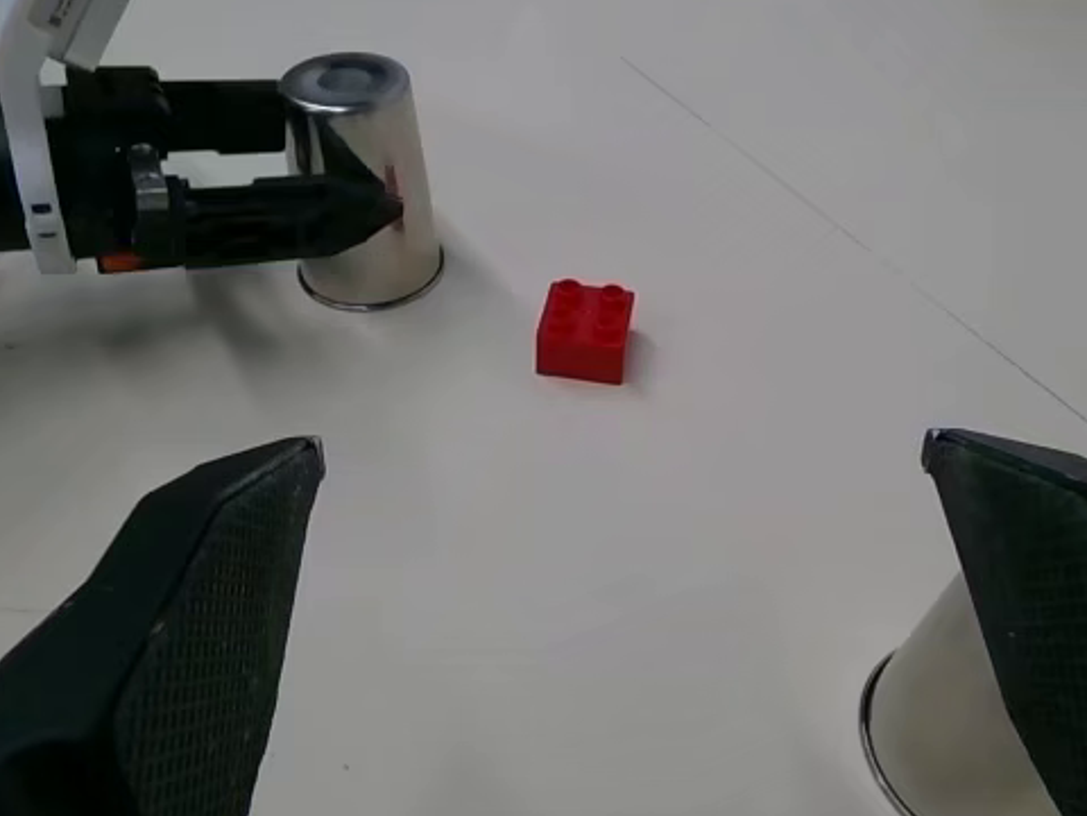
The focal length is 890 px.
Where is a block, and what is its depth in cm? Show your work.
Pixel: (585, 320)
Endpoints: (577, 380), (591, 285)
Apparent size = √((591 - 577)² + (380 - 285)²) = 96 px
True size ≈ 3.6 cm
Depth = focal length × true size / apparent size = 890 × 3.6 / 96 = 33.4 cm
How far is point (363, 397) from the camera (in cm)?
31.5
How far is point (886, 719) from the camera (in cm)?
22.5
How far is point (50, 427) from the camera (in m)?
0.30
